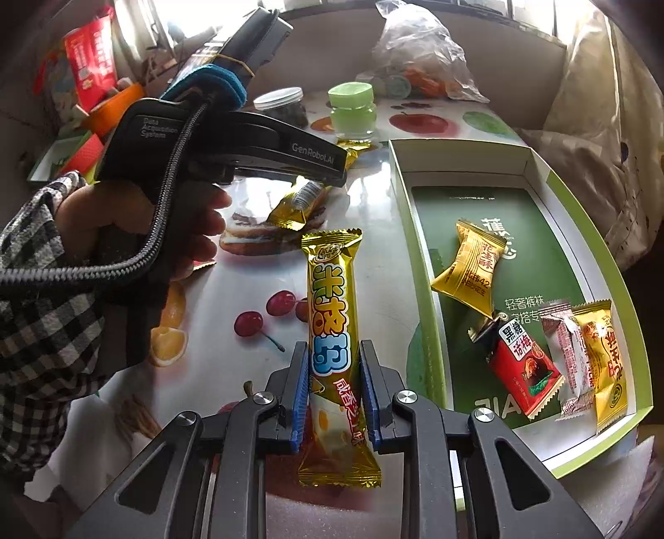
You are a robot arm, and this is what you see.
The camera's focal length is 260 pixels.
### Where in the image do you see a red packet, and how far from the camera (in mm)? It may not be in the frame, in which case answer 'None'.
(521, 365), 90 mm

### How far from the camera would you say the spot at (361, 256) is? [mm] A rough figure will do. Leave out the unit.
171

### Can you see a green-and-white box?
yes

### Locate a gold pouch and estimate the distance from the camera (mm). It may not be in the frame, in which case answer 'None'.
(471, 265), 120 mm

